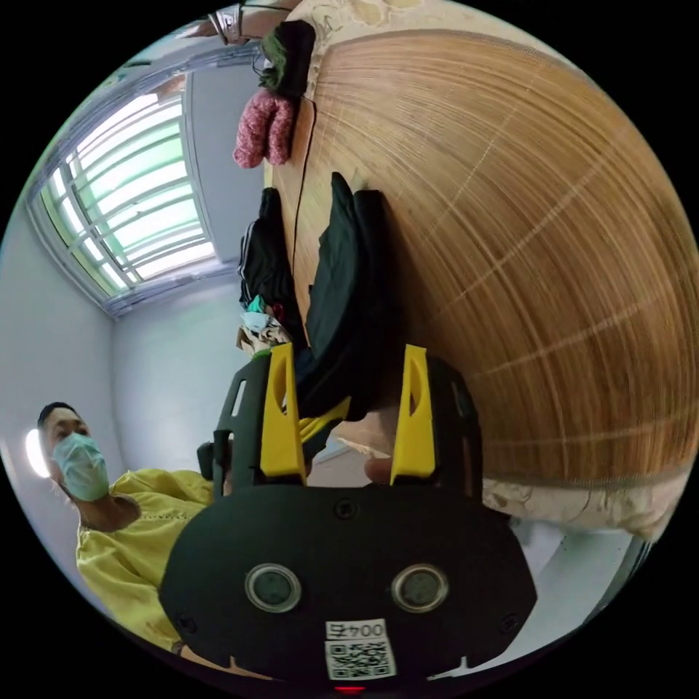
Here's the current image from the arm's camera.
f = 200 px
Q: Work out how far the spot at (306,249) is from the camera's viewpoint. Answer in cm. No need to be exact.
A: 53 cm
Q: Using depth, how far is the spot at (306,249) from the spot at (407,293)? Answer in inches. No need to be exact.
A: 17 in
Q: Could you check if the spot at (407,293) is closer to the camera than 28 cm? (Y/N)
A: Y
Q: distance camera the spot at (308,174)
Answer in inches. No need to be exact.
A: 15 in
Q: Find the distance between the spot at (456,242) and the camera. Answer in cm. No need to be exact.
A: 14 cm
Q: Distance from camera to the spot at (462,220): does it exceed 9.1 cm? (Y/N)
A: Y
